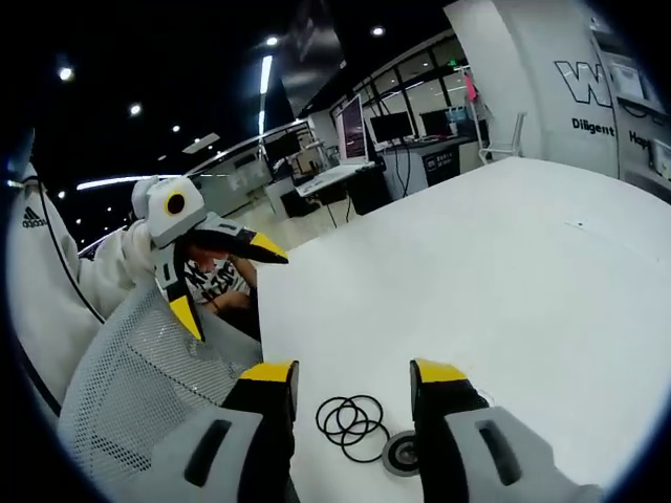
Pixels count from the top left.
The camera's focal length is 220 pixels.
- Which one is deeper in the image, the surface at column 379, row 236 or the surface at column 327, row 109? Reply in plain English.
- The surface at column 327, row 109 is farther.
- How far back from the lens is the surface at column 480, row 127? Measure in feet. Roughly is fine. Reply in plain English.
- Its depth is about 6 ft.
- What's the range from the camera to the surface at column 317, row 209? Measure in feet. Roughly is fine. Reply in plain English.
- I'd estimate 13 ft.
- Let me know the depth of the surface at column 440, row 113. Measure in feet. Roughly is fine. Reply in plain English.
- Maybe 8 ft.
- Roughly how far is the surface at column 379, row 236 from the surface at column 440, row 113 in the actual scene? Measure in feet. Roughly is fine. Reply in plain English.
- Roughly 10 ft.
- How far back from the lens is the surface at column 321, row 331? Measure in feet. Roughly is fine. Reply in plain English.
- About 1 ft.
